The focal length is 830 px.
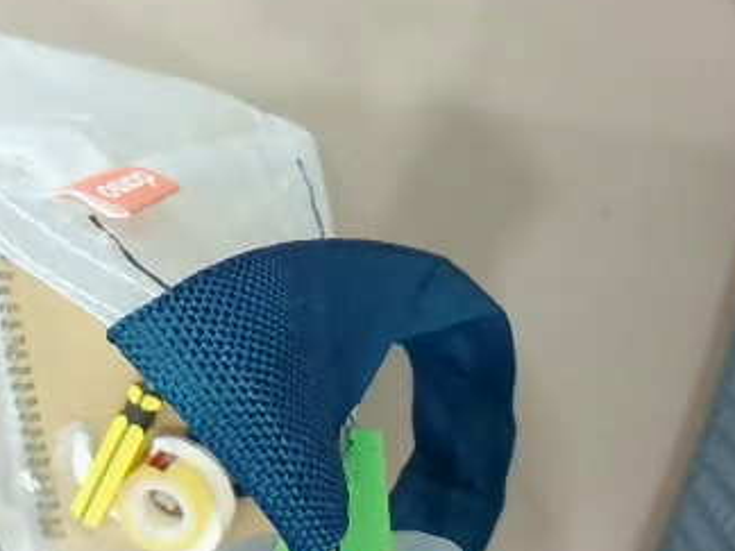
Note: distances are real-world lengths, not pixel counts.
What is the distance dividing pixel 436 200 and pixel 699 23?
0.16 m

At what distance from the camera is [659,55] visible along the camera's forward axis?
377 mm

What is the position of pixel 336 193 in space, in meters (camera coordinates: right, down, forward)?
(-0.014, -0.040, 0.401)

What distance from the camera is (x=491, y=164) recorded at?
39.1 cm

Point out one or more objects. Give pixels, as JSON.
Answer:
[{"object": "navy strap", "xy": [309, 395]}]

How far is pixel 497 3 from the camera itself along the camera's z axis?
384mm

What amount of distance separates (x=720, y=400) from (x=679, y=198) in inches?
3.86

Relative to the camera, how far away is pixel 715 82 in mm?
375

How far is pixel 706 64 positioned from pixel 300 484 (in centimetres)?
34.1

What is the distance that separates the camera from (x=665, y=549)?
15.11 inches

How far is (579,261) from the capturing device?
39.0cm

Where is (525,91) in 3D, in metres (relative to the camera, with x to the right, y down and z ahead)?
(0.077, -0.087, 0.386)

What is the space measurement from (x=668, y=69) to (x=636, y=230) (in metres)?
0.08

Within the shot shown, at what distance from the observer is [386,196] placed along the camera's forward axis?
15.69 inches

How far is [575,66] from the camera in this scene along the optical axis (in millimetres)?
383
